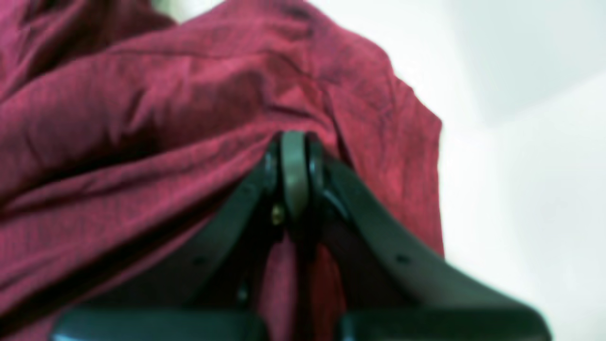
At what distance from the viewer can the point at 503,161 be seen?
0.450 feet

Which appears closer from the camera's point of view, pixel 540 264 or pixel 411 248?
pixel 411 248

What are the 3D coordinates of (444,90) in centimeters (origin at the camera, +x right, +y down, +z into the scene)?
(7.9, -4.5, 14.5)

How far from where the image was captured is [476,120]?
0.464 feet

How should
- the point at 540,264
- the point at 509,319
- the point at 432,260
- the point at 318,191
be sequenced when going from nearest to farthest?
the point at 509,319, the point at 432,260, the point at 318,191, the point at 540,264

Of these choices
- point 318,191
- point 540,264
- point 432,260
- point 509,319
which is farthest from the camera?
point 540,264

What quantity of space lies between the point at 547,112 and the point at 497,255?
0.086 meters

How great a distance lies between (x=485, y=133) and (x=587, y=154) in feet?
0.186

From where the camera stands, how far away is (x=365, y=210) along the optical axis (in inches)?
2.91

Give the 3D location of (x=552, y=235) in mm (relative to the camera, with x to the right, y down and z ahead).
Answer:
(127, 33, 130)

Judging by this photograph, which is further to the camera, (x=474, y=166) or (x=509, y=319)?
(x=474, y=166)

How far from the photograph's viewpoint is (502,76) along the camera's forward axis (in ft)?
0.481

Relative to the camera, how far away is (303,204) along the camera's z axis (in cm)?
9.3

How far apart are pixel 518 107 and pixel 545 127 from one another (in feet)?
0.058

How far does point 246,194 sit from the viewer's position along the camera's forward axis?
8.3 centimetres

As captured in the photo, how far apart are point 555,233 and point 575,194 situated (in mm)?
24

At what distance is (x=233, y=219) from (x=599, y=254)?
0.181 meters

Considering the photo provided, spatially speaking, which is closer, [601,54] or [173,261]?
[173,261]

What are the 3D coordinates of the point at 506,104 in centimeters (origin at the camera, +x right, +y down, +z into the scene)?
(11.3, -3.7, 14.3)

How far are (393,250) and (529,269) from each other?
0.118 m

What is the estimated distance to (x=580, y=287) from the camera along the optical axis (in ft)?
0.414

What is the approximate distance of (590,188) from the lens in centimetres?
13.4

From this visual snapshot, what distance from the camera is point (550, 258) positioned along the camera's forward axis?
0.128 metres
